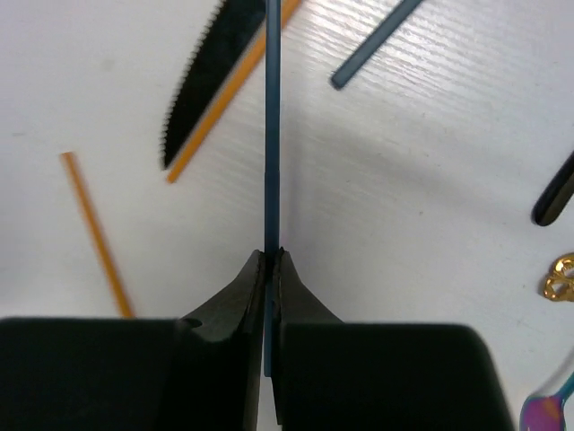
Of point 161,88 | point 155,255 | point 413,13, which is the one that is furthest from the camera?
point 155,255

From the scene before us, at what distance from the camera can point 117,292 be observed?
0.203m

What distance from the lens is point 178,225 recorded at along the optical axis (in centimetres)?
18.5

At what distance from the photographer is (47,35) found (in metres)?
0.162

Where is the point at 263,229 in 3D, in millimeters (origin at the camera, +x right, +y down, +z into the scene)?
(-12, 4, 180)

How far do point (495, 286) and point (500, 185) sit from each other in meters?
0.052

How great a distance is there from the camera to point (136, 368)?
0.031 m

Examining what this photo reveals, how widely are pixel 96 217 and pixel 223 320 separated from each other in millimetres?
145

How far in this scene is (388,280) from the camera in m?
0.180

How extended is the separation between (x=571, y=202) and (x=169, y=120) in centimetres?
18.9

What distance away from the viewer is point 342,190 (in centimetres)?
16.9

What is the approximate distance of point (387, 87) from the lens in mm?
152

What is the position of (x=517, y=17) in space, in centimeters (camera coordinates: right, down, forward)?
(9.1, -8.0, 13.8)

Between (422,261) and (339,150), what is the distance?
0.070 meters

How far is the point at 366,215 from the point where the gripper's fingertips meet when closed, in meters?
0.053

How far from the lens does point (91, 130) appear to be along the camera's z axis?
0.174 metres

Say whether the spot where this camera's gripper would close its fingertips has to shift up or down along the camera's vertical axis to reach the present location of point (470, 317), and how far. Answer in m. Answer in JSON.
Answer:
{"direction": "down", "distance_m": 0.034}

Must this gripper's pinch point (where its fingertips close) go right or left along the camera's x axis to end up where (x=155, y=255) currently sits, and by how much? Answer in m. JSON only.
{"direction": "left", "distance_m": 0.066}

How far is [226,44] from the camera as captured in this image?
0.153m

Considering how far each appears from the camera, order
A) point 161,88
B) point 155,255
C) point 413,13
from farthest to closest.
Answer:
point 155,255, point 161,88, point 413,13

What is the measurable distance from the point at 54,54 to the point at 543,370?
0.295m

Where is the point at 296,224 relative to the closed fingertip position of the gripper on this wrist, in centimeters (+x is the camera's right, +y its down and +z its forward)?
(1.1, -1.5, 2.7)

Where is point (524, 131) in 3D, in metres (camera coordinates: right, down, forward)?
(0.103, -0.039, 0.150)

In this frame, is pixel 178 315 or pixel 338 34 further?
pixel 178 315

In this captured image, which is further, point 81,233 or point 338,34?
point 81,233

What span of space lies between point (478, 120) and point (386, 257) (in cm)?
7.5

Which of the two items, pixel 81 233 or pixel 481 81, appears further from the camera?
pixel 81 233
